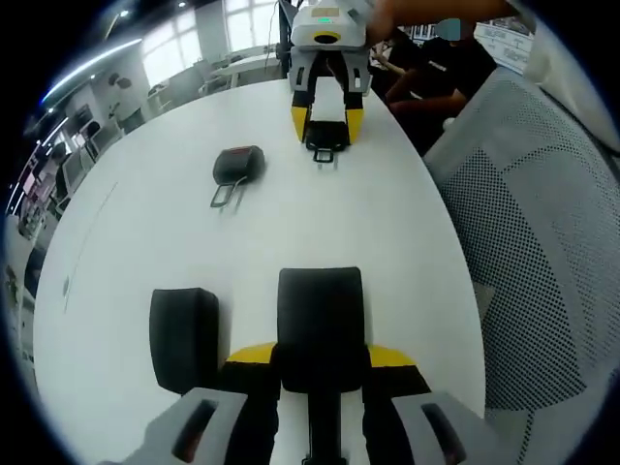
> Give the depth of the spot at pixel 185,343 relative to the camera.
0.100 m.
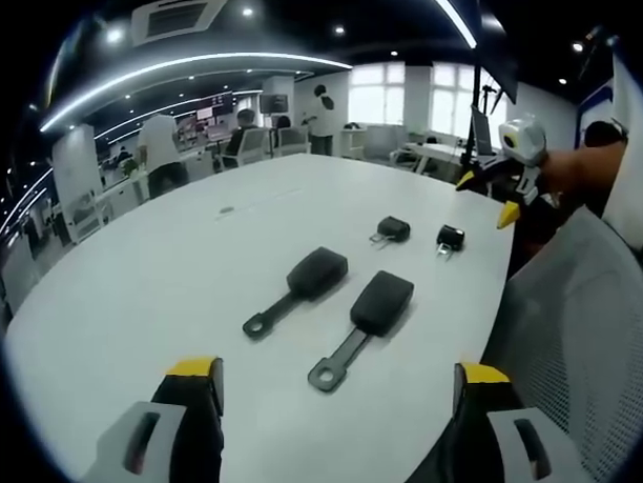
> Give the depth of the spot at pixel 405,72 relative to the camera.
3.399 m.
